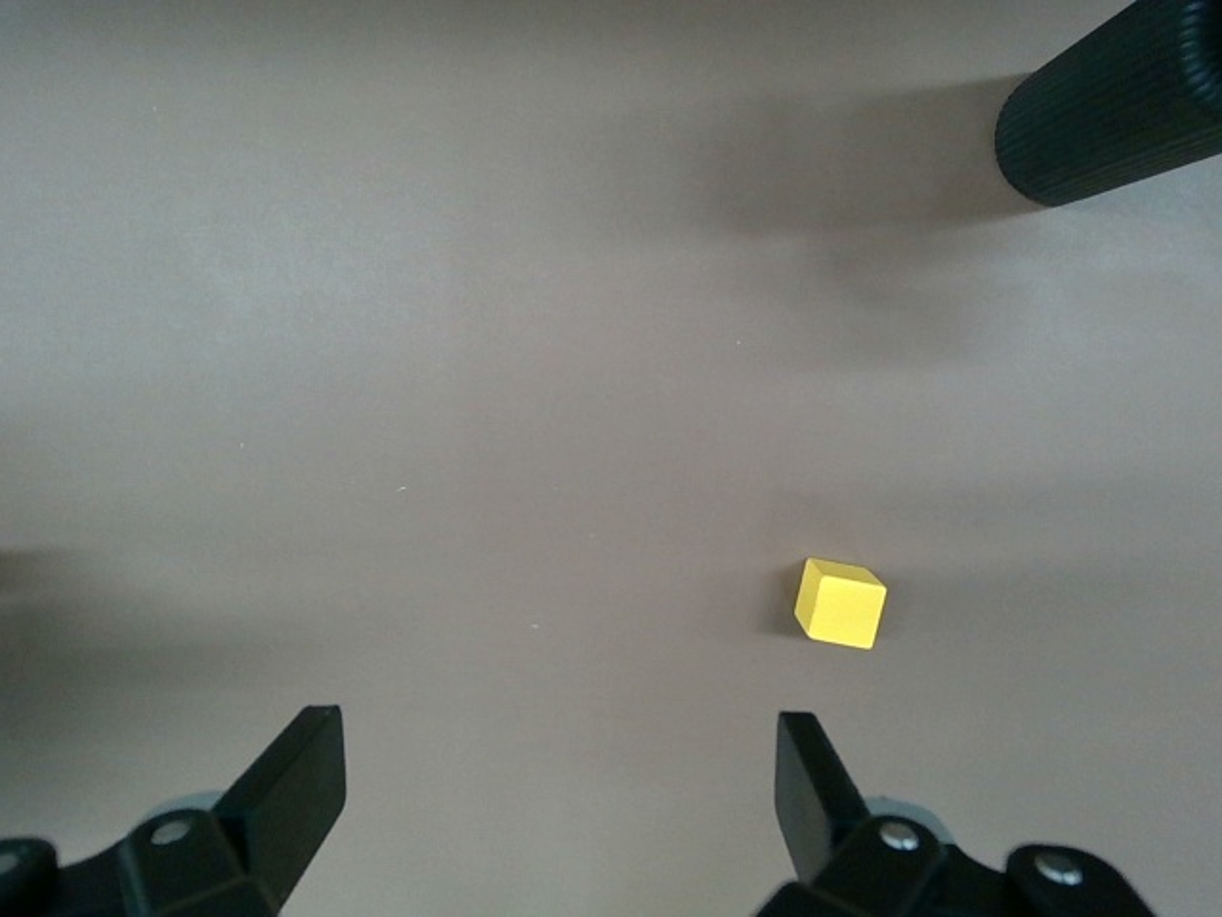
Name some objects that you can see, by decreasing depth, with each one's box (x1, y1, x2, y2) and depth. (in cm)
yellow cube: [794, 558, 886, 650], 53.6 cm
black ribbed cup: [995, 0, 1222, 206], 38.4 cm

